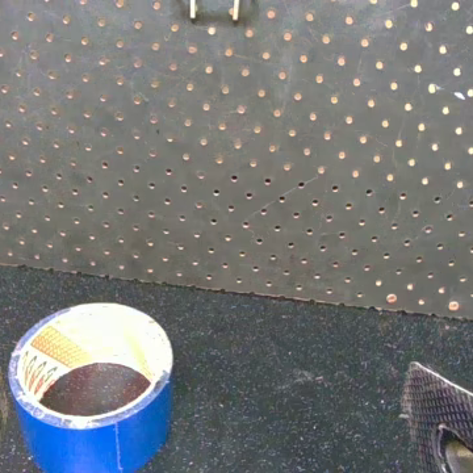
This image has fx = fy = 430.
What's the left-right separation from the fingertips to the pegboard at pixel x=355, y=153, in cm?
right: 11

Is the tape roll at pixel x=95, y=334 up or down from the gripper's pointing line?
down

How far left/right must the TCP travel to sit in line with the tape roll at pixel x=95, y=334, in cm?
left: 8

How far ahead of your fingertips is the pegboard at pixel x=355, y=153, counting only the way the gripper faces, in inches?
9

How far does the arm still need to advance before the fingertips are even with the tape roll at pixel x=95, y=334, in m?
0.15

